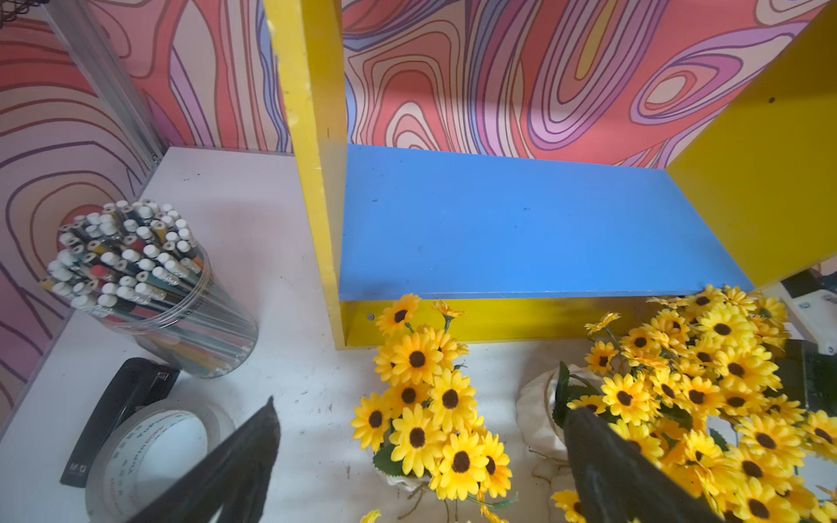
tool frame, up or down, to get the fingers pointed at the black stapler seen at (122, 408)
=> Down
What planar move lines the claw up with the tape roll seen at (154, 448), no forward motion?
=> Left: 26.8 cm and down: 20.5 cm
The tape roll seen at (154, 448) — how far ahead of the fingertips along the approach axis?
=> ~11.9 cm
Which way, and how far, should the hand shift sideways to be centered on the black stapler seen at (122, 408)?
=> Left: 27.9 cm
